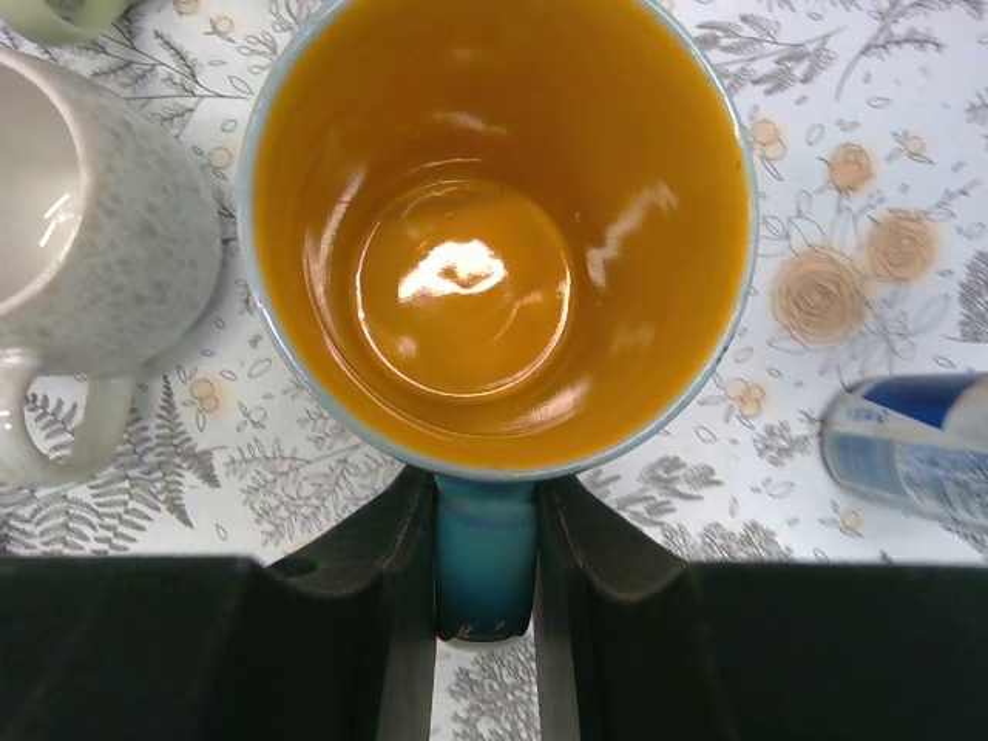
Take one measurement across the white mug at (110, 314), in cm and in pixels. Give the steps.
Actual size ≈ 11.6 cm
Edge pixels: (110, 93), (110, 460)
Size in the image = 460 - 93 = 367 px
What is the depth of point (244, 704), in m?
0.040
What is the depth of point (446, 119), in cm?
12.4
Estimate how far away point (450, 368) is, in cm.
14.5
